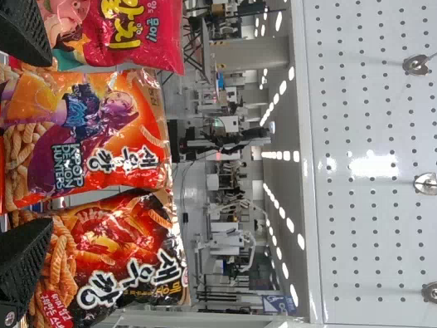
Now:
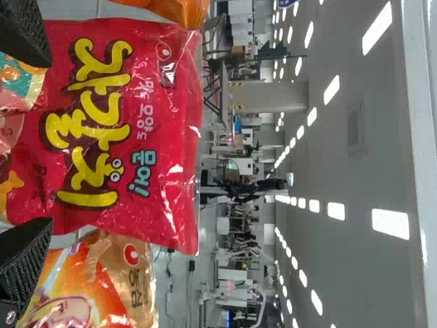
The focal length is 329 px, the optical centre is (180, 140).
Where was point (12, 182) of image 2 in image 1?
[84, 39]
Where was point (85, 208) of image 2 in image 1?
[124, 49]
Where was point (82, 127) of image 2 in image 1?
[119, 7]
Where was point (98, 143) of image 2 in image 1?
[127, 16]
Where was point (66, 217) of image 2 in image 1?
[114, 57]
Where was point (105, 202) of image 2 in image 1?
[134, 44]
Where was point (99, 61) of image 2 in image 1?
out of view
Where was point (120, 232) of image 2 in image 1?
[143, 63]
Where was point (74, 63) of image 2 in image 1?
out of view
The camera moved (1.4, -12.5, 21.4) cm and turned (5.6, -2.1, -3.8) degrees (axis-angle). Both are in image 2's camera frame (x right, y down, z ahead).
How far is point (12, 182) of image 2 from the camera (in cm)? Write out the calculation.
Same point in image 1: (84, 39)
Lens distortion: small
With the camera's turn undone = (84, 39) rotated by (-5.6, 2.1, 3.8) degrees = (105, 69)
Parallax in y = 69 - 182 = -113 px
Pixels from centre = 69 - 140 = -71 px
Depth = (focal length · move down - pixels from centre · move ahead) / parallax = (329 · (-12.5) - (-71) · 21.4) / (-113) = (-4112.5 - (-1519.4)) / (-113) = -2593.1 / (-113) = 22.9 cm
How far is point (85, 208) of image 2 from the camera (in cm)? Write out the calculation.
Same point in image 1: (124, 49)
Lens distortion: small
With the camera's turn undone = (124, 49) rotated by (-5.6, 2.1, 3.8) degrees = (142, 80)
Parallax in y = 80 - 208 = -128 px
Pixels from centre = 80 - 140 = -60 px
Depth = (focal length · move down - pixels from centre · move ahead) / parallax = (329 · (-12.5) - (-60) · 21.4) / (-128) = (-4112.5 - (-1284)) / (-128) = -2828.5 / (-128) = 22.1 cm
